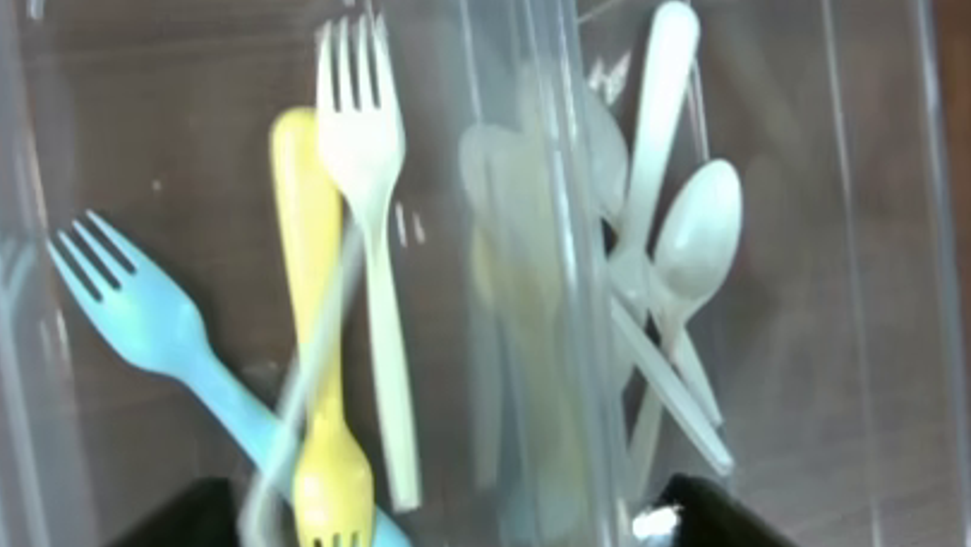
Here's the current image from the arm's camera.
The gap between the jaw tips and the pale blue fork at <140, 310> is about 0.16 m.
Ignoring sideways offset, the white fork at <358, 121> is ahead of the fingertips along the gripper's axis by 0.18 m.
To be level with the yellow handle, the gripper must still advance 0.16 m.
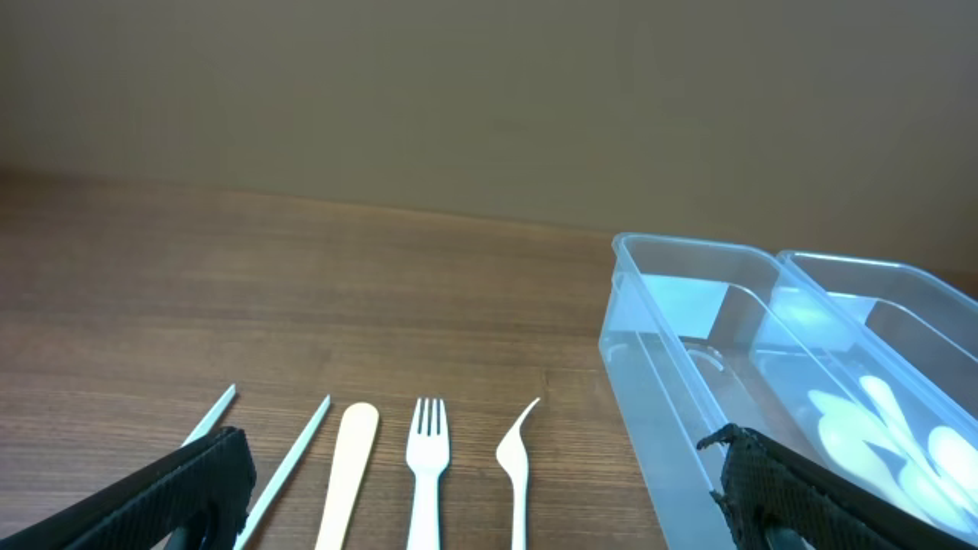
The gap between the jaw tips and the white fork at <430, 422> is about 0.24 m.
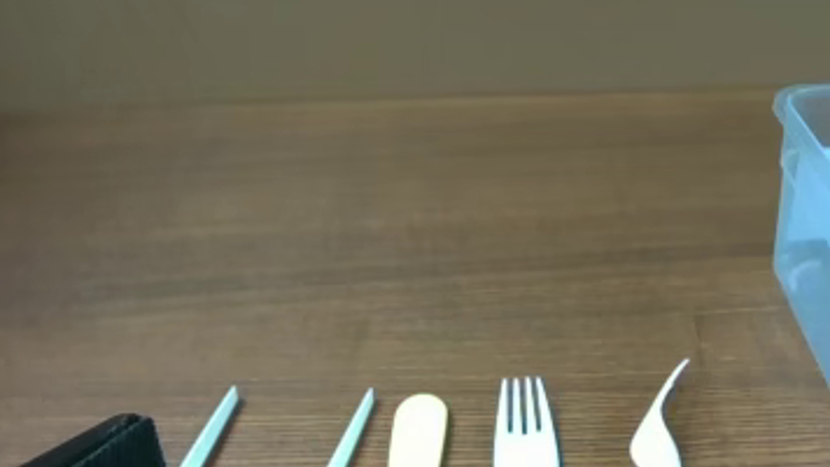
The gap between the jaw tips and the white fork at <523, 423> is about 0.23 m.
